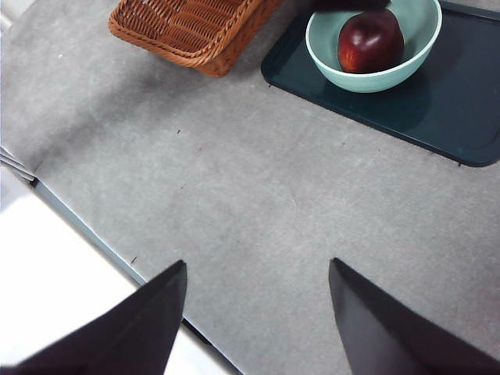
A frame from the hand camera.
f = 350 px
[request] Move the end effector until it points at the dark tray at pixel (443, 109) — how far in each direction, sideways and vertical?
Options: 0.175 meters to the right / 0.019 meters up | 0.175 meters to the left / 0.019 meters up
[reply] 0.175 meters to the right / 0.019 meters up
[request] Check whether the pale green bowl at pixel (419, 17) lies right of the TCP.
Options: No | Yes
[reply] Yes
[request] How much does the wrist need to advance for the fingertips to be even with the pale green bowl at pixel (419, 17)?
Options: 0.269 meters | 0.403 meters
[reply] 0.269 meters
[request] Would you say the end effector should go up or down, in its camera view, to point directly at the pale green bowl at pixel (419, 17)?
Options: down | up
[reply] up
